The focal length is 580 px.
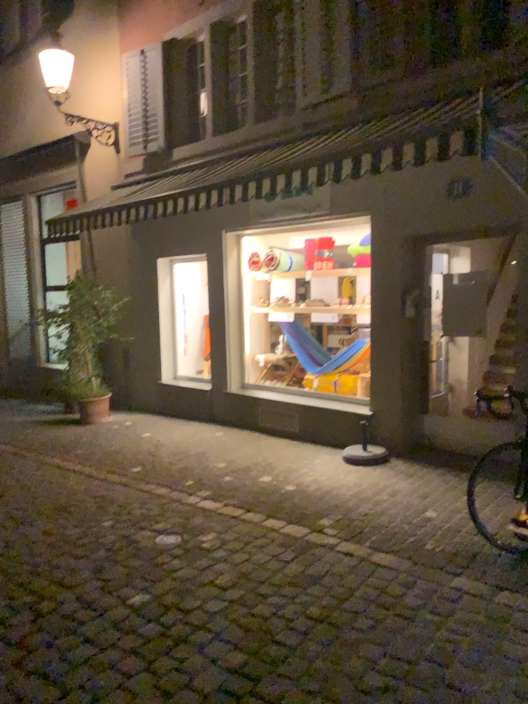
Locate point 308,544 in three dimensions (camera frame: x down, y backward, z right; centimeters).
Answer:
(132, -385, 30)

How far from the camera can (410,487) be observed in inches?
188

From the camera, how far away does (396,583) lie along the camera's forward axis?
10.9 feet

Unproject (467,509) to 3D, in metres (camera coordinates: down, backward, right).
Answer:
(1.02, -3.62, 1.27)

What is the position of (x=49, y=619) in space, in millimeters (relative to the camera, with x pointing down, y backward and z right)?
(1420, -3025, -1104)

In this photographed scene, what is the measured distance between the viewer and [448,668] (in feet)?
8.40

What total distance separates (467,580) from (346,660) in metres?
1.05

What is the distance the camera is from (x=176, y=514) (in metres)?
4.48

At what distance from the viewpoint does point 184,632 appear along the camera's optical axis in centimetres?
288

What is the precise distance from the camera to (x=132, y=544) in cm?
394

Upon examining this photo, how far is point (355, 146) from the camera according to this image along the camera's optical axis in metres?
4.50

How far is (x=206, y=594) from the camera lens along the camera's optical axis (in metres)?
3.25

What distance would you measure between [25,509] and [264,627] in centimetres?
255

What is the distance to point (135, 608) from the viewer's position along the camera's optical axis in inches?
123
